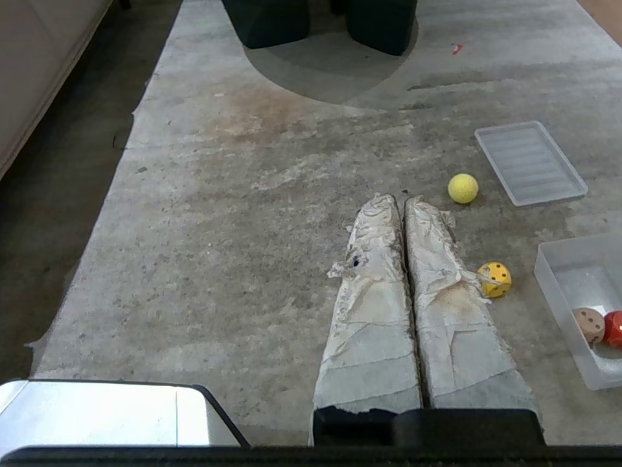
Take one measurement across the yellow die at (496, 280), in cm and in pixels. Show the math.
Real size ≈ 6.8 cm
Opposite edges: (491, 261), (500, 296)
Apparent size = √((500 - 491)² + (296 - 261)²) = 36 px
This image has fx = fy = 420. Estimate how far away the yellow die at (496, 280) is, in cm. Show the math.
Depth = focal length · real size / apparent size = 420 · 6.8 / 36 = 79.3 cm
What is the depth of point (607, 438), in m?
0.65
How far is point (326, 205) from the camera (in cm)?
96.9
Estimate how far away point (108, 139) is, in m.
1.16
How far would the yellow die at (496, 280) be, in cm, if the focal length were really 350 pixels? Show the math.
Depth = focal length · real size / apparent size = 350 · 6.8 / 36 = 66.1 cm
